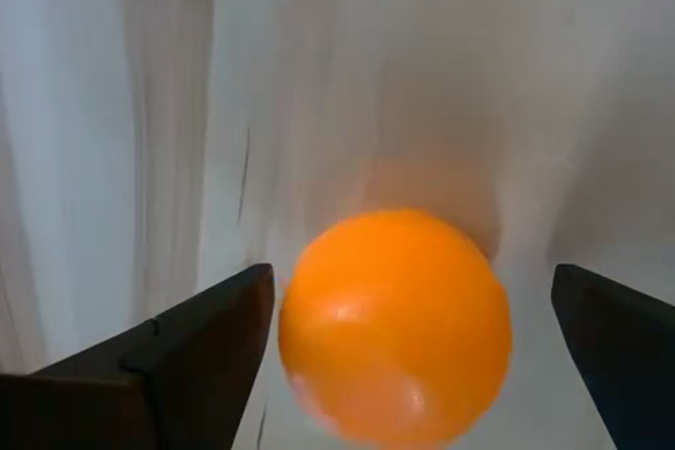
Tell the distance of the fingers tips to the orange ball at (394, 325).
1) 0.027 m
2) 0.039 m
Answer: 1
